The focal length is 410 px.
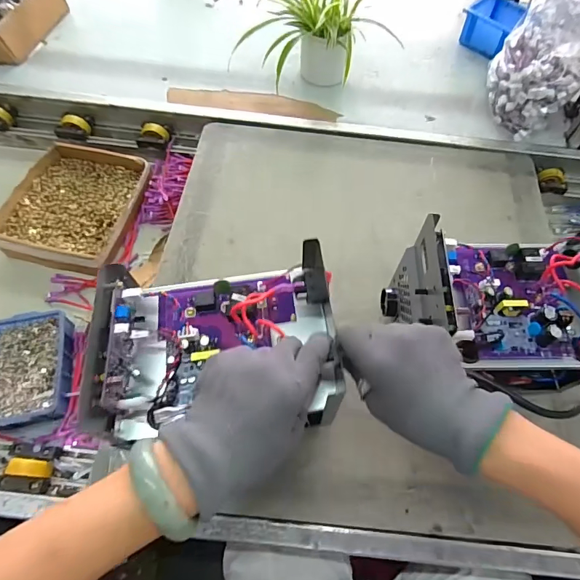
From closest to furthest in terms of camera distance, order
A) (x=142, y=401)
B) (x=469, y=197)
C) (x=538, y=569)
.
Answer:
(x=142, y=401) < (x=538, y=569) < (x=469, y=197)

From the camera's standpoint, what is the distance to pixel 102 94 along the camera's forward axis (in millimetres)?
755

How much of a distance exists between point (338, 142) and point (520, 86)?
1.051ft

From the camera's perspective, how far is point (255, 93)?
76.8 centimetres

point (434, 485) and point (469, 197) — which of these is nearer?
point (434, 485)

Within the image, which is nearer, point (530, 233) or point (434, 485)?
point (434, 485)

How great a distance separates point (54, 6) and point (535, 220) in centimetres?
101.4

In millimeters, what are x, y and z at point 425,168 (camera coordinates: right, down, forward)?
(237, -214, 686)

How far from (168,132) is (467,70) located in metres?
0.629

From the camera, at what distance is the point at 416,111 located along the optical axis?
0.744 metres

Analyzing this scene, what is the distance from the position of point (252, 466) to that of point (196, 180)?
0.508 meters

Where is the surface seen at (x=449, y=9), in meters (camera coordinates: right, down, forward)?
(0.371, -0.652, 0.886)

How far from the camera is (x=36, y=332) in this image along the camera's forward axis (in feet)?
2.004

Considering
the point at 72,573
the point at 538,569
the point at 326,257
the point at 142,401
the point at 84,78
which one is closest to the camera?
the point at 72,573

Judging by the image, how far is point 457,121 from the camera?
2.407 feet

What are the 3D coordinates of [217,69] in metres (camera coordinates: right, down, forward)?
(-0.141, -0.446, 0.812)

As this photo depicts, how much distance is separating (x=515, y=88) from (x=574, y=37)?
0.117 m

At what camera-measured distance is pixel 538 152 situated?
67.9cm

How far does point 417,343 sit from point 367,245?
0.314m

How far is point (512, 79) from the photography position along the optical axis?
652 mm

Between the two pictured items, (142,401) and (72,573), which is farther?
(142,401)

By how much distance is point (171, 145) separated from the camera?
2.467 feet

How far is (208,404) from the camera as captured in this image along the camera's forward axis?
298 mm
